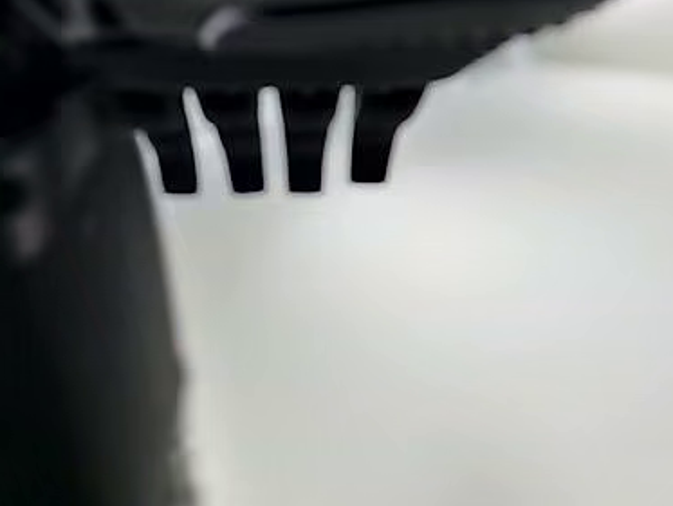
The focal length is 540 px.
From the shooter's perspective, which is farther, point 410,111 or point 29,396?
point 410,111

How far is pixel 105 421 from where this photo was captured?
0.073 m

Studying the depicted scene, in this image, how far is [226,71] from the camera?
0.217ft

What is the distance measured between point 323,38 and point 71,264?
1.58 inches

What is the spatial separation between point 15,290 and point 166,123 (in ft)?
0.164

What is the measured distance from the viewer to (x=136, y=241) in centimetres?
7.5

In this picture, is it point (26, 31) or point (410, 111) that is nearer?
point (26, 31)

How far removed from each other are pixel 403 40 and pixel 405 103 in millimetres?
60

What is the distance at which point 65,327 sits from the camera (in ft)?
0.209

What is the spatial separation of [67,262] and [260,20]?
0.118ft

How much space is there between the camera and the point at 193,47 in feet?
0.198

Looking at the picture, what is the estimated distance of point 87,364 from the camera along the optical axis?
68mm

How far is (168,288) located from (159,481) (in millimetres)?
30

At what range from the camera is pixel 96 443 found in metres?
0.071

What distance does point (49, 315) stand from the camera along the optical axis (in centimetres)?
6.1

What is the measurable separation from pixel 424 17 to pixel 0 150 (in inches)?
1.87

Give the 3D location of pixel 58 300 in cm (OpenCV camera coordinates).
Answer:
(-3.3, 0.6, 6.2)

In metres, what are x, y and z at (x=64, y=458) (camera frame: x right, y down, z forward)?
(-0.034, 0.025, 0.067)

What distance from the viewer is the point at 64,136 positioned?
0.195 ft

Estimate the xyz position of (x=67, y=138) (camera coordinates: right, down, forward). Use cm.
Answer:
(-3.1, -1.3, 6.0)
